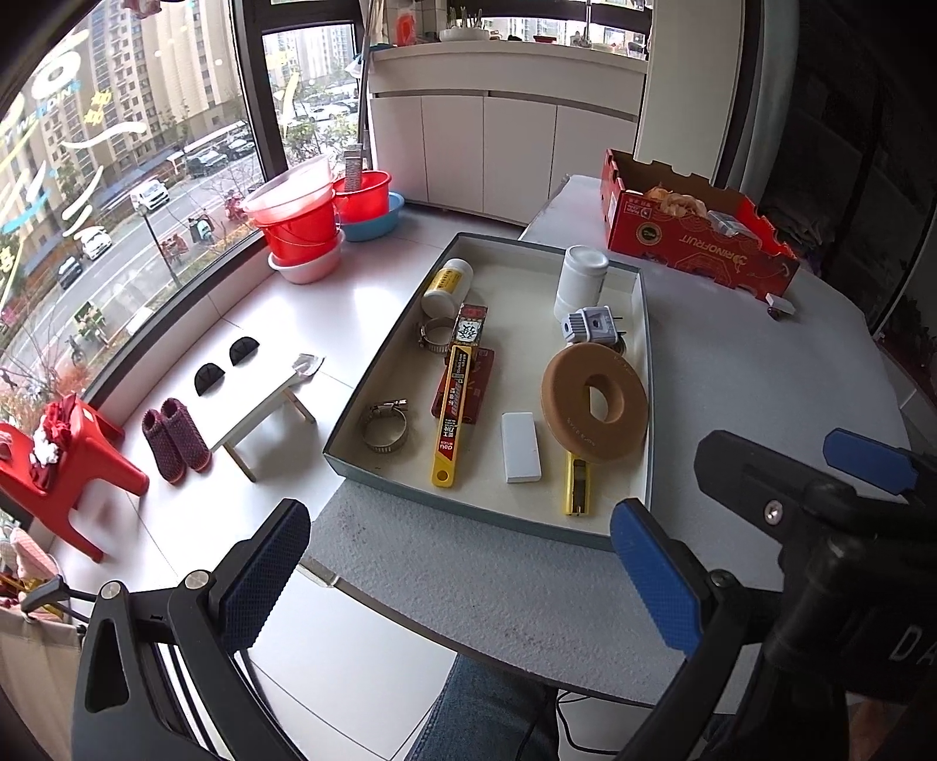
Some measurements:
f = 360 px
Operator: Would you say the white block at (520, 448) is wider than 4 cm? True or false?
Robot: False.
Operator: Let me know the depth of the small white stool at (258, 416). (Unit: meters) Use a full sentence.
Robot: Relative to the camera, the small white stool at (258, 416) sits at a depth of 0.76 m.
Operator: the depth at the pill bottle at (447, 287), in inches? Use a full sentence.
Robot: In camera coordinates, the pill bottle at (447, 287) has a depth of 12 in.
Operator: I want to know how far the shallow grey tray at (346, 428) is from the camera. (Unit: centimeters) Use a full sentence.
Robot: The shallow grey tray at (346, 428) appears at a camera distance of 24 cm.
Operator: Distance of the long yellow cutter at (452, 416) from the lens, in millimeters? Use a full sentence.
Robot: From the viewpoint of this photo, the long yellow cutter at (452, 416) is 244 mm away.
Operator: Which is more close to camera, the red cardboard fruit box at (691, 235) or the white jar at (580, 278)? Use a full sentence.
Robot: Depth-wise, of the red cardboard fruit box at (691, 235) and the white jar at (580, 278), the nearer is the white jar.
